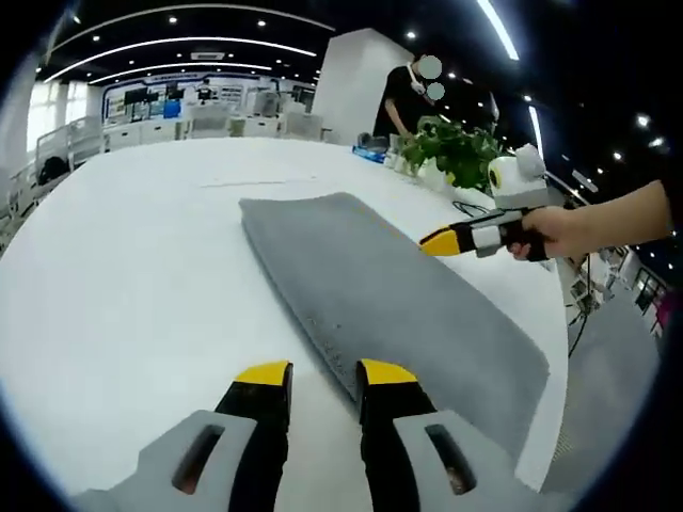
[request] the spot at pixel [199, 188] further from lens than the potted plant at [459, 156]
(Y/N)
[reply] N
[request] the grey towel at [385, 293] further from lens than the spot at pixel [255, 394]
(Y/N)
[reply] Y
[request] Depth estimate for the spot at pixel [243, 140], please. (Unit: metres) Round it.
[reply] 0.74m
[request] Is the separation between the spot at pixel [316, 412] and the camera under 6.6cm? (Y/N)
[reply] N
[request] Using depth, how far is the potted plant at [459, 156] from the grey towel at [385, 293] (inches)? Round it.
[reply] 27in
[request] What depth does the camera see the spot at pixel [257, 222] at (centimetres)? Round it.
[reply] 22cm
